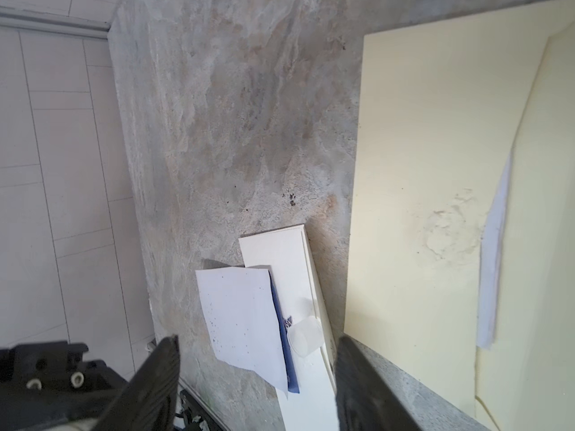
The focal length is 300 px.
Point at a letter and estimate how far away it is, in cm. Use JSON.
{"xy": [493, 265], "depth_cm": 16.7}
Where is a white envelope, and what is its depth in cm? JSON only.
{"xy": [278, 252], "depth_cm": 31.3}
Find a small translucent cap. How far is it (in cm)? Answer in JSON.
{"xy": [304, 338], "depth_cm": 28.0}
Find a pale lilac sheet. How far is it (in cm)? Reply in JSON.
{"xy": [239, 312], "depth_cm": 38.2}
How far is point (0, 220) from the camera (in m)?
0.619
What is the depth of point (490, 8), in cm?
15.6
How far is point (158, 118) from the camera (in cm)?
52.5
